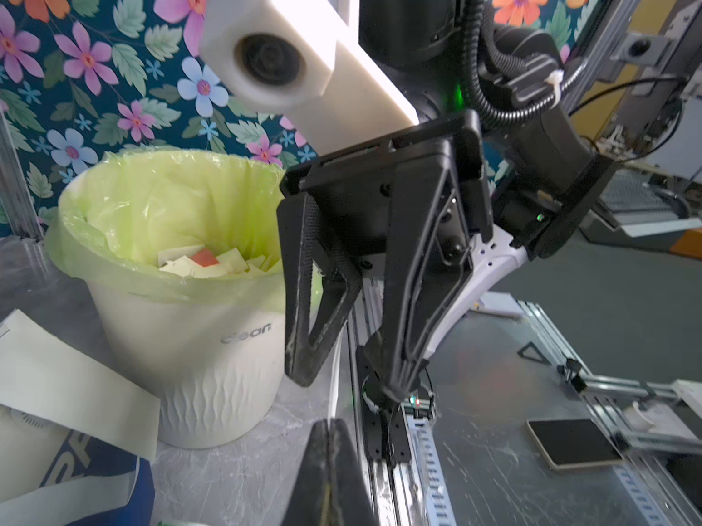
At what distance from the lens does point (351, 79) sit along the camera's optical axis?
135mm

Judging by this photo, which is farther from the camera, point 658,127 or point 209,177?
point 658,127

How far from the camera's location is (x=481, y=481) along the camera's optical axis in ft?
1.58

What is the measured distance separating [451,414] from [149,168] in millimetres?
599

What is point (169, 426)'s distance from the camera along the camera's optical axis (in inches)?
14.46

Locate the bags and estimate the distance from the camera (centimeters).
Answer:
(50, 380), 21.5 centimeters

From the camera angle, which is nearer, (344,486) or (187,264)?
(344,486)

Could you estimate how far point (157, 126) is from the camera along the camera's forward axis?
56.2cm

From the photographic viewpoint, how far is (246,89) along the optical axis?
4.33 inches

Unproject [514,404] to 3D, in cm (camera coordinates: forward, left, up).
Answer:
(62.1, -32.0, -26.2)

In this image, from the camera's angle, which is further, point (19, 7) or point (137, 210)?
point (19, 7)

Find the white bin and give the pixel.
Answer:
(196, 328)

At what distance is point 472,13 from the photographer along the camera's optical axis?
17.8 cm

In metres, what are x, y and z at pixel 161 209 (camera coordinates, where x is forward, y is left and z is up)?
(0.401, 0.259, 0.069)

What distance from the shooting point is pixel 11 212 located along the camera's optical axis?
58.8 cm

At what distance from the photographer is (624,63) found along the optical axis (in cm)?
55.1

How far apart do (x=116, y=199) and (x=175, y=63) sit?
12.53 inches

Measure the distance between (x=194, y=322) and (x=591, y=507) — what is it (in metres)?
0.65

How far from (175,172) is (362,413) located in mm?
446
